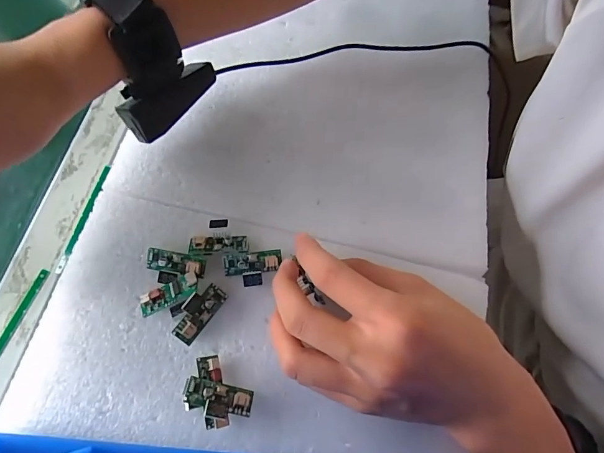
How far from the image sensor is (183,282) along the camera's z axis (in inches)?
9.32

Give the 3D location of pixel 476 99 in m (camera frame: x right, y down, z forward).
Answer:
(0.145, -0.106, 0.325)

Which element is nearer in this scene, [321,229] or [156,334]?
[156,334]

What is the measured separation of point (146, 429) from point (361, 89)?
286mm

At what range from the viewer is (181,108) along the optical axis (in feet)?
0.903

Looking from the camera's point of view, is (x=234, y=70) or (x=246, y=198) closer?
(x=246, y=198)

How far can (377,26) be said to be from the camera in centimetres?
38.1

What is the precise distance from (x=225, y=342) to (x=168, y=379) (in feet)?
0.127

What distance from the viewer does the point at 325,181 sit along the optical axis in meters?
0.285

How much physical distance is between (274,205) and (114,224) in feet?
0.360

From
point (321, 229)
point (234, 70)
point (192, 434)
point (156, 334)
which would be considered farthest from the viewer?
point (234, 70)

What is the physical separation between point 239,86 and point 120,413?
245 millimetres

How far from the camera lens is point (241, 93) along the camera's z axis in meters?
0.310

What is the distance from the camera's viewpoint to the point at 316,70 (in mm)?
321

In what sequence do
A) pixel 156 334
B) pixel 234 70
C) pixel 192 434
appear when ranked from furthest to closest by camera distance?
pixel 234 70
pixel 156 334
pixel 192 434

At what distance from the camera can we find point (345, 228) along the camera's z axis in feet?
0.891

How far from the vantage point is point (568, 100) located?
245 millimetres

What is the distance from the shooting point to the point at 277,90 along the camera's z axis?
0.314 m

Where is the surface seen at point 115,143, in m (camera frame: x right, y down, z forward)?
(-0.157, -0.070, 0.319)

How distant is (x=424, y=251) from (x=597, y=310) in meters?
0.112

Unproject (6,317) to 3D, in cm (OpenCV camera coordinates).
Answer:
(-20.6, 6.3, 26.3)

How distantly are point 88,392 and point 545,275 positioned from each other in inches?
12.85

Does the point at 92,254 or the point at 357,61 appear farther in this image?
the point at 357,61
